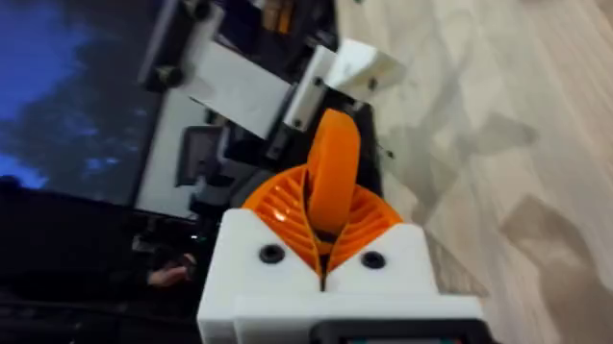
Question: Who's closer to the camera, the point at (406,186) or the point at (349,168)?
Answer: the point at (349,168)

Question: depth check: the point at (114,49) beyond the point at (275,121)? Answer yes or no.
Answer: yes

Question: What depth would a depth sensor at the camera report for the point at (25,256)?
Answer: 1.269 m

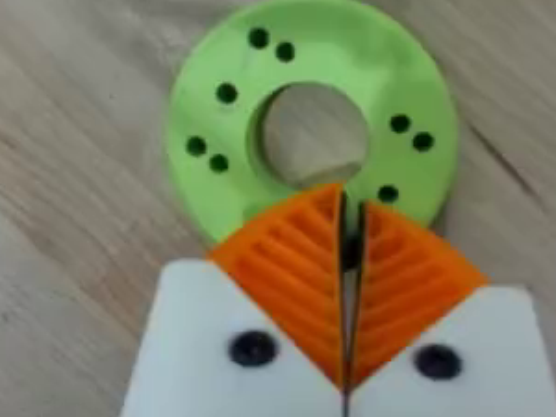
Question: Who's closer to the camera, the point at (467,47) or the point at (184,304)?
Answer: the point at (184,304)

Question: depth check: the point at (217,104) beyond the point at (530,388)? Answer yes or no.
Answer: yes

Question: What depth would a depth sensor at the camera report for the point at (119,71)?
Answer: 0.227 m

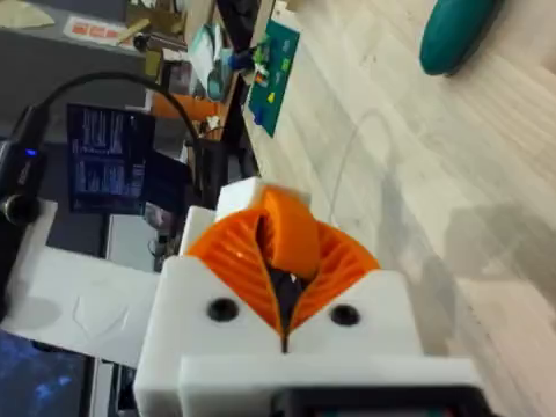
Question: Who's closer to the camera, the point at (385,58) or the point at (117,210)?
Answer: the point at (385,58)

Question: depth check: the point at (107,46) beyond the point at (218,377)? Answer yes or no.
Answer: yes

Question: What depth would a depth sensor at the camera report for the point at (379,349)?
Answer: 0.129 m

